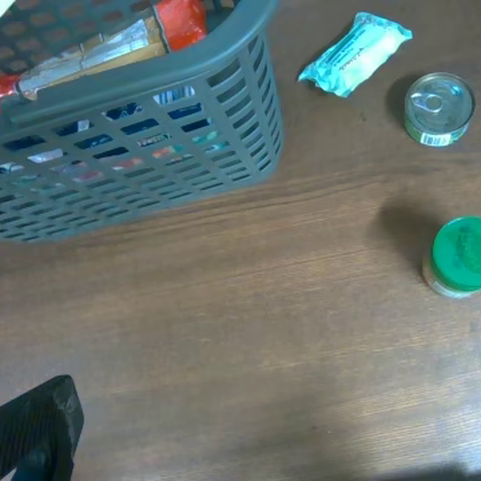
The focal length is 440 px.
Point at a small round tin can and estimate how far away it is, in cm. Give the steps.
Location: (440, 98)
Edges: (440, 72), (440, 146)
Span in the image = 146 - 72 = 74 px
Physical span: about 8.2 cm
Depth = focal length * physical span / span in the image = 440 * 8.2 / 74 = 48.8 cm
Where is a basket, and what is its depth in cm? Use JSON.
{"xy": [150, 135], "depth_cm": 31.5}
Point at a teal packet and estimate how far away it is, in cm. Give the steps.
Location: (354, 58)
Edges: (339, 42), (372, 73)
Span in the image = sqrt((372 - 339)^2 + (73 - 42)^2) = 45 px
Physical span: about 5.5 cm
Depth = focal length * physical span / span in the image = 440 * 5.5 / 45 = 53.8 cm
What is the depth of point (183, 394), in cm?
47.2
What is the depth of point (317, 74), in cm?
50.9
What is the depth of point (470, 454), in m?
0.421
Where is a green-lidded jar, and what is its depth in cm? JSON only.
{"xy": [466, 259], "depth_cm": 38.3}
